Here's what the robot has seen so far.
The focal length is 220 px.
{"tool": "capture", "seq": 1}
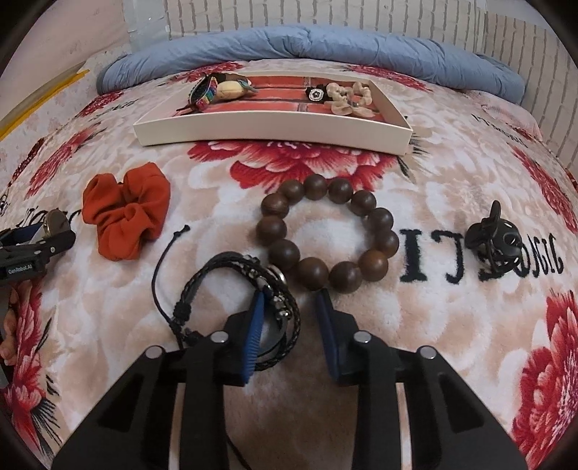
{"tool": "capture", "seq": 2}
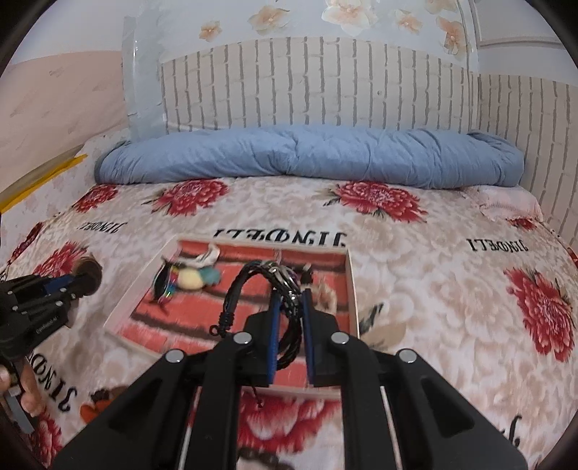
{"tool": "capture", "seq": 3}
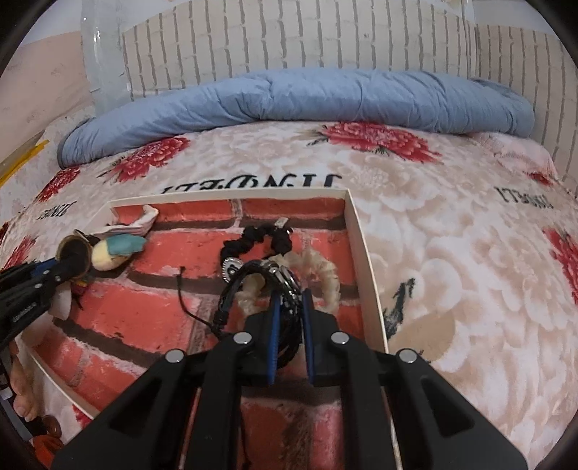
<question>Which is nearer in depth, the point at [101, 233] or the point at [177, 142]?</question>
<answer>the point at [101, 233]</answer>
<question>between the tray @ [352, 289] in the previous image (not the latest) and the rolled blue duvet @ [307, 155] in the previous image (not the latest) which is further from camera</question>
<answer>the rolled blue duvet</answer>
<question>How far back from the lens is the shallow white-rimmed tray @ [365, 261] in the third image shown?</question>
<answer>154mm</answer>
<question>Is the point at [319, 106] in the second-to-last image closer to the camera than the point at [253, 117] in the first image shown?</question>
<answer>no</answer>
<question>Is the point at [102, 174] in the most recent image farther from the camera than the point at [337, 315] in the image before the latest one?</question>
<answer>yes</answer>
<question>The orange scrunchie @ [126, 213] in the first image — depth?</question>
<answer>124mm</answer>
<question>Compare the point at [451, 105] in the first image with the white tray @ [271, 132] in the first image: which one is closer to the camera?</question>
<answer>the white tray @ [271, 132] in the first image</answer>
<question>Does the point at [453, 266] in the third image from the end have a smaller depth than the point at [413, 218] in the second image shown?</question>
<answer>yes</answer>
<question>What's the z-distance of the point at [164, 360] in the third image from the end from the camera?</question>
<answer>59mm</answer>
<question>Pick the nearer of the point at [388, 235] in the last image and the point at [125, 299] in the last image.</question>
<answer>the point at [125, 299] in the last image</answer>
